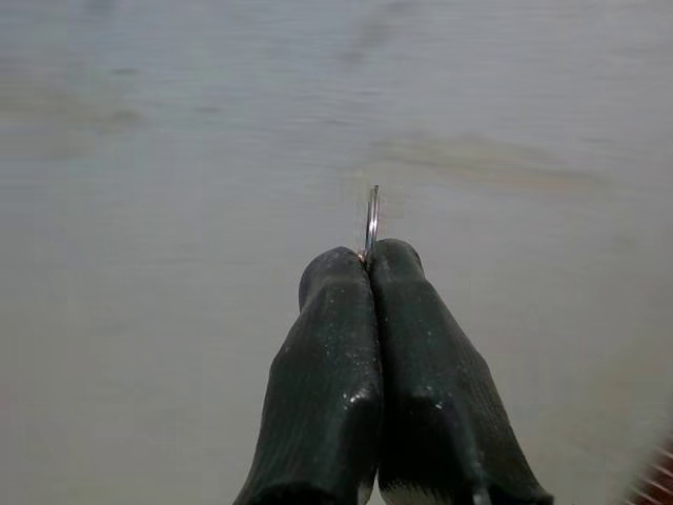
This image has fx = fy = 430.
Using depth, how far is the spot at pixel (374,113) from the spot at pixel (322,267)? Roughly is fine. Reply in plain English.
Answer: That's roughly 211 mm.
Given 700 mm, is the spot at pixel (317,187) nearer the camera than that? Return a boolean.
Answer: true
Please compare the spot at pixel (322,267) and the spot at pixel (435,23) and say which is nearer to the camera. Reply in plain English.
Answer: The spot at pixel (322,267) is nearer.
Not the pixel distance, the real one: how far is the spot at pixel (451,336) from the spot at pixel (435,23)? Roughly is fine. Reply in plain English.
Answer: About 237 mm apart.
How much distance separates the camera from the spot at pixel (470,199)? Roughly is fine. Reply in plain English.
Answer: It's roughly 302 mm from the lens.
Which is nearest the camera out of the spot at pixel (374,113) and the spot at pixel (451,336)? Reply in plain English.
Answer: The spot at pixel (451,336) is nearer.
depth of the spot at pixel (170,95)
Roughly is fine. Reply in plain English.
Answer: Maybe 269 mm.
